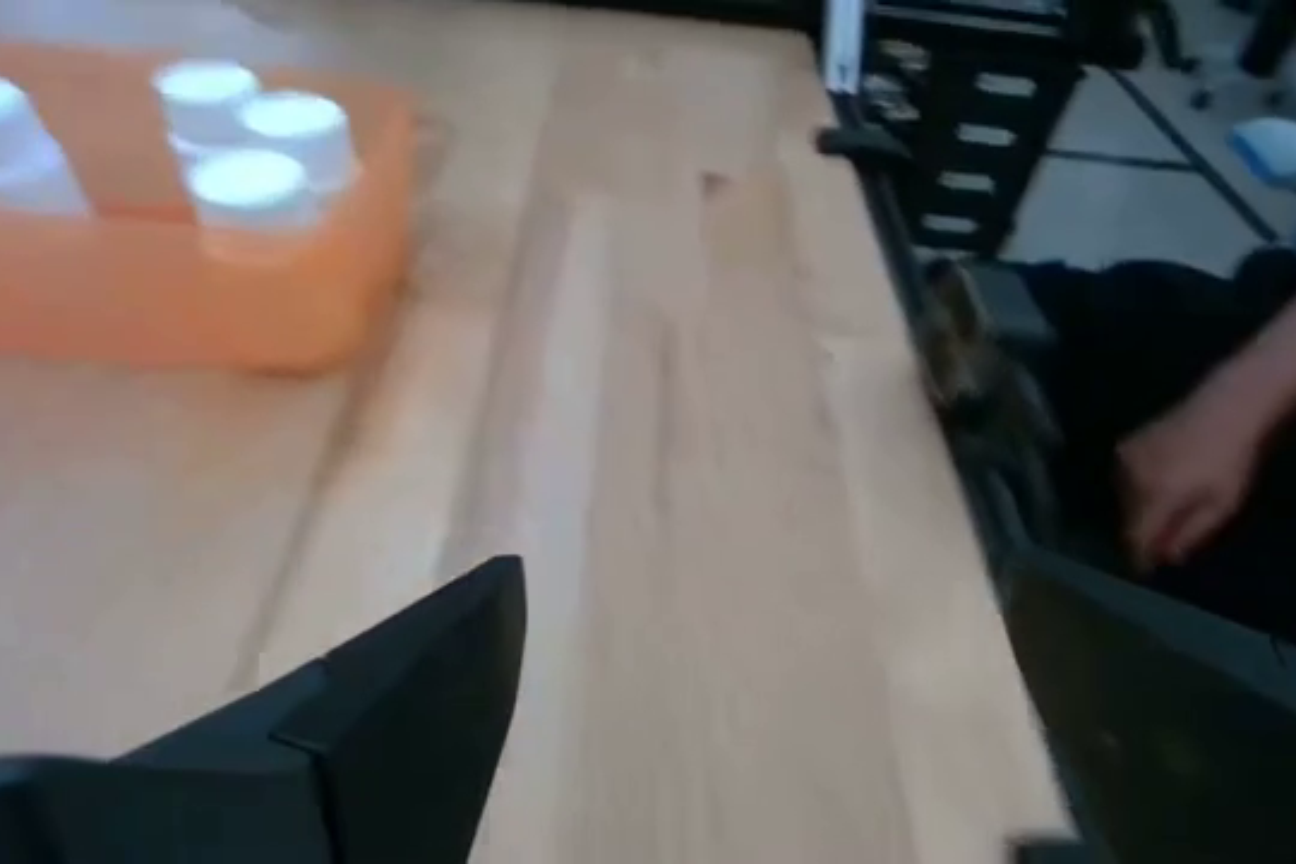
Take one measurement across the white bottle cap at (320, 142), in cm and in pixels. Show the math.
Actual size ≈ 4.1 cm
Opposite edges: (262, 97), (353, 168)
Size in pixels = √((353 − 262)² + (168 − 97)²) = 115 px
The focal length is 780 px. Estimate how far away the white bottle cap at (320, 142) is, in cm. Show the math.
Depth = focal length × actual size / size in pixels = 780 × 4.1 / 115 = 27.8 cm
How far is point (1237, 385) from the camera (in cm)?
58.7
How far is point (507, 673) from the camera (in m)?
0.098
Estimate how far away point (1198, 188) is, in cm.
222.9
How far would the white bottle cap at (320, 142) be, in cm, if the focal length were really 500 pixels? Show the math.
Depth = focal length × actual size / size in pixels = 500 × 4.1 / 115 = 17.8 cm
